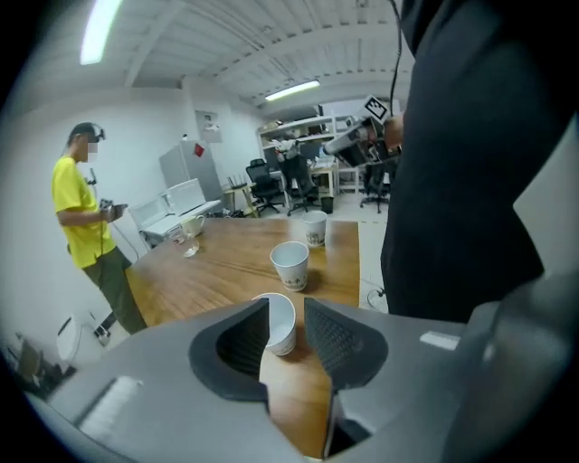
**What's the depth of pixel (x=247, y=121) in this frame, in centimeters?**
269.0

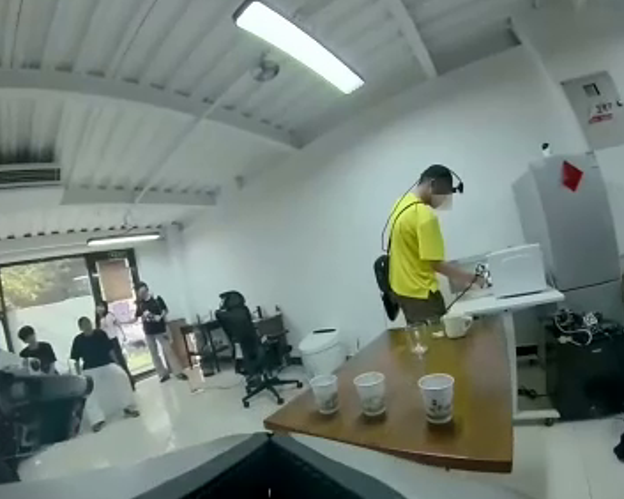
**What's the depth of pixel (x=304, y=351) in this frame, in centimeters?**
259.0

